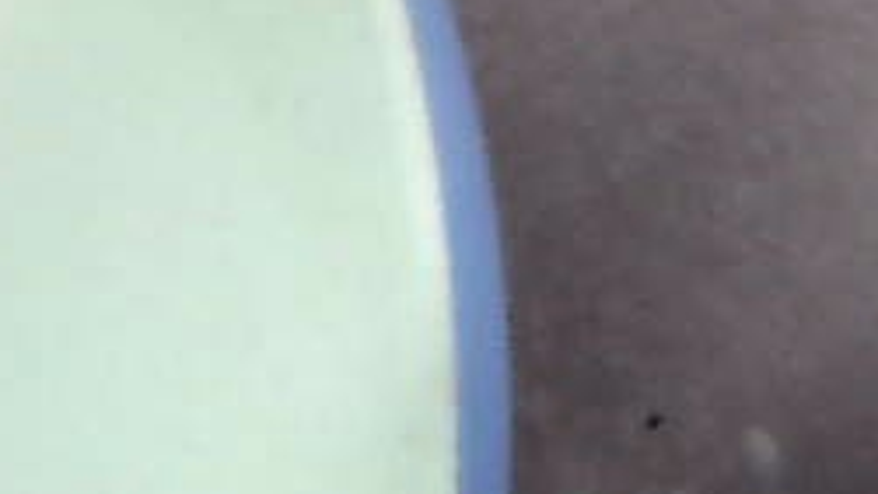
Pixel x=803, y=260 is 0.00 m above the table.
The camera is 0.28 m above the table.
